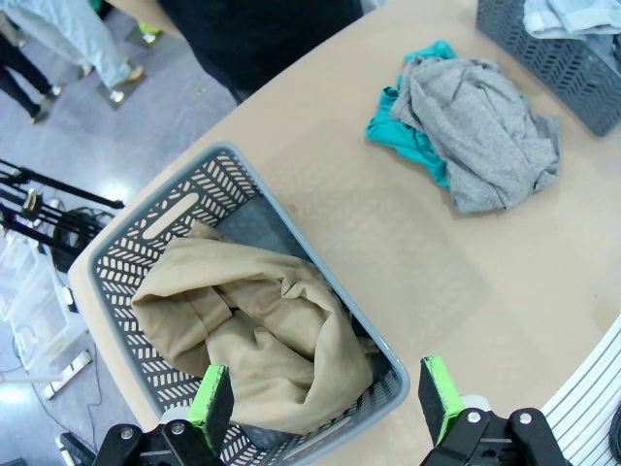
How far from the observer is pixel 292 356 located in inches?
13.38

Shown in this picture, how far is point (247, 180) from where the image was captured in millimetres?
416

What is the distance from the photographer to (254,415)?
294 millimetres

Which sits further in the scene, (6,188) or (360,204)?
(6,188)

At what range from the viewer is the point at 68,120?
1.851 meters

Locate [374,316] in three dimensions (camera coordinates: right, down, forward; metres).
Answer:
(0.074, 0.094, 0.397)

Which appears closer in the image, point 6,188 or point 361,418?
point 361,418

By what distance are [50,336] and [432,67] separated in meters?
2.044

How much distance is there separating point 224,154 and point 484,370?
379 mm

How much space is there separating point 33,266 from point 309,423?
1.913m

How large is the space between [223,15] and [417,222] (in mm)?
426

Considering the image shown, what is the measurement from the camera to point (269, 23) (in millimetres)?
505

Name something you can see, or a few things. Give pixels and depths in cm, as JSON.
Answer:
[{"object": "teal tee", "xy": [403, 137], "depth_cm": 40.2}]

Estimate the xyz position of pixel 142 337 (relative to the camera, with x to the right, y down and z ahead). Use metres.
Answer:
(-0.187, 0.113, 0.352)

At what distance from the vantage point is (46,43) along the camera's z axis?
1.542 m

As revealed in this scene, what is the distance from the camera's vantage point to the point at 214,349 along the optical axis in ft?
1.144

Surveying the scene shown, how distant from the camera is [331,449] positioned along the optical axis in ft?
0.836

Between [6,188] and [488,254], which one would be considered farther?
[6,188]
